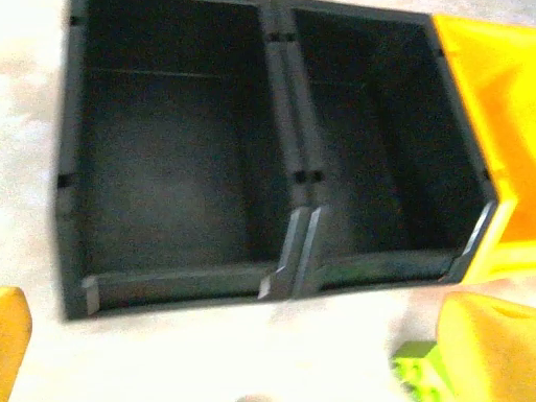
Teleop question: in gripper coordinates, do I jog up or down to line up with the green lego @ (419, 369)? Down
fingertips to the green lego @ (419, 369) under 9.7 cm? No
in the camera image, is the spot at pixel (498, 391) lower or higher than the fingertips Lower
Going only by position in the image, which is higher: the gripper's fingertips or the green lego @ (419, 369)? The gripper's fingertips
